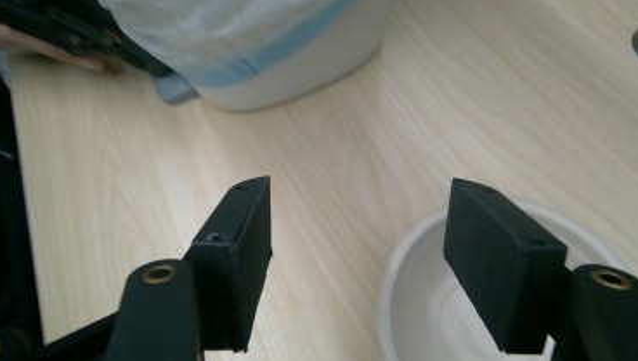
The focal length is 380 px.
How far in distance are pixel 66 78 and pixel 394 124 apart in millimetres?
313

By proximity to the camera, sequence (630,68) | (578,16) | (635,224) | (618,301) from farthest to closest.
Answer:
(578,16) > (630,68) > (635,224) > (618,301)

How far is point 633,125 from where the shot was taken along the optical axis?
274mm

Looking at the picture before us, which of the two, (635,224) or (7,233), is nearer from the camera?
(635,224)

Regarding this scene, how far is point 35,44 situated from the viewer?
30.7 centimetres

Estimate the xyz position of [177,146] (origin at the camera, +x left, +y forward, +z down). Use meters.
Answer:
(0.116, 0.311, -0.028)

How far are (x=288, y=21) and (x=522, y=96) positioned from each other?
195 millimetres

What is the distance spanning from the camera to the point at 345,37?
0.28 meters

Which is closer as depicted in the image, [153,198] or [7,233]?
[153,198]

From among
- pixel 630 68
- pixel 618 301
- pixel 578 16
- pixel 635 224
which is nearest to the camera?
pixel 618 301

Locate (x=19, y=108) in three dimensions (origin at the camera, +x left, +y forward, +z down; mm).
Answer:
(279, 350, -67)

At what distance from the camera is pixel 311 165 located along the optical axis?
0.951 feet

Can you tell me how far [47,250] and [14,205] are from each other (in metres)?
0.12

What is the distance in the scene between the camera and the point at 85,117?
1.105 ft

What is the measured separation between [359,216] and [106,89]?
26.4 centimetres

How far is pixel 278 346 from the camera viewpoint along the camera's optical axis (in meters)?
0.24

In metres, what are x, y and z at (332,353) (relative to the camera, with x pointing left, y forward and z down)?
(-0.008, 0.231, 0.106)

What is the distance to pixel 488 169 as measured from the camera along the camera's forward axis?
27.2 cm

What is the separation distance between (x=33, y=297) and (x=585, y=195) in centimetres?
43.7

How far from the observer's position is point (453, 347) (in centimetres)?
22.5

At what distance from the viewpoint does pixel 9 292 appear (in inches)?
12.56

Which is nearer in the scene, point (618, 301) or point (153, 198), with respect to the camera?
point (618, 301)

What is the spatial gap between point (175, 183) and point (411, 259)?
7.44 inches
